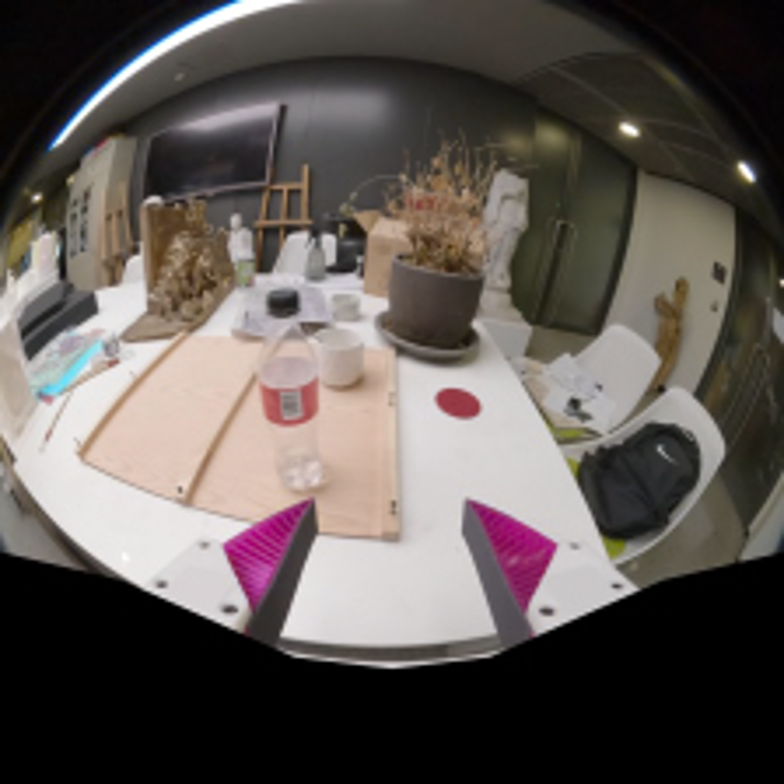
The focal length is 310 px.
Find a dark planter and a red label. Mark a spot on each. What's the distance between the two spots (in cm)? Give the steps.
Dark planter: at (425, 306), depth ≈ 62.6 cm
Red label: at (281, 407), depth ≈ 28.5 cm
Offset in the image plane ≈ 26.2 cm
Depth offset = 62.6 - 28.5 = 34.1 cm
Distance = √(offset in the image plane² + depth offset²) = √(26.2² + 34.1²) = 43.0 cm
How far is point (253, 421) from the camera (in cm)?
44.9
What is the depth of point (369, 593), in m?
0.268
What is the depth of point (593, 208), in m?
2.411
